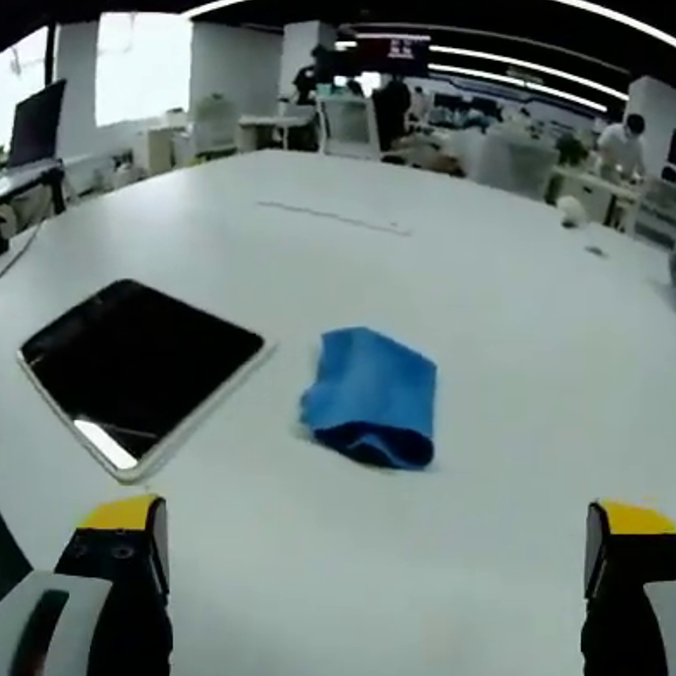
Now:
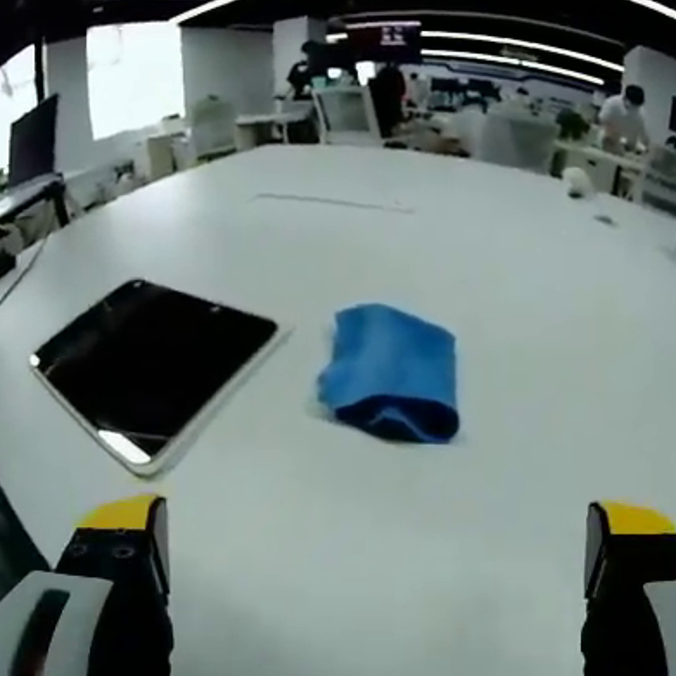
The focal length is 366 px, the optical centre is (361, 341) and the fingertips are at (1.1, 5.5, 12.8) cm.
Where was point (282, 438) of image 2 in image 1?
[264, 454]
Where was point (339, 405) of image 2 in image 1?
[319, 427]
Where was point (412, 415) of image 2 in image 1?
[389, 443]
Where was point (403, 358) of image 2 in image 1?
[386, 386]
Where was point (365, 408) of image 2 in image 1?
[345, 433]
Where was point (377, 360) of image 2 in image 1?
[360, 386]
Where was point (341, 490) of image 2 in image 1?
[320, 510]
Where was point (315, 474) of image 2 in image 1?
[295, 493]
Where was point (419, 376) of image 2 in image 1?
[399, 404]
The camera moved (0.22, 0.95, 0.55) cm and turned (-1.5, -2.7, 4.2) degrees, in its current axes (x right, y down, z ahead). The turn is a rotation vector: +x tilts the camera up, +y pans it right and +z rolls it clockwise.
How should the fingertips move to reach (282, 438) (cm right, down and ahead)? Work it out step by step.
In image 1: (264, 454)
Lens distortion: too large to triangulate
Depth by eye ≈ 20.8 cm
Right of the camera ≈ -4.7 cm
Down from the camera ≈ 5.8 cm
Offset = (right, down, depth) - fingertips = (-4.7, 5.8, 20.8) - (1.1, 5.5, 12.8) = (-5.8, 0.3, 8.0) cm
Would closing now pinch that exact spot? no
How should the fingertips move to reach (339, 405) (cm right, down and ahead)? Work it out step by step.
In image 1: (319, 427)
Lens distortion: too large to triangulate
Depth by eye ≈ 21.0 cm
Right of the camera = (x - centre x) · depth / focal length = (339 - 361) · 21.0 / 366 = -1.3 cm
Down from the camera = (y - centre y) · depth / focal length = (405 - 341) · 21.0 / 366 = 3.7 cm
Offset = (right, down, depth) - fingertips = (-1.3, 3.7, 21.0) - (1.1, 5.5, 12.8) = (-2.4, -1.8, 8.2) cm
Would closing now pinch that exact spot? no
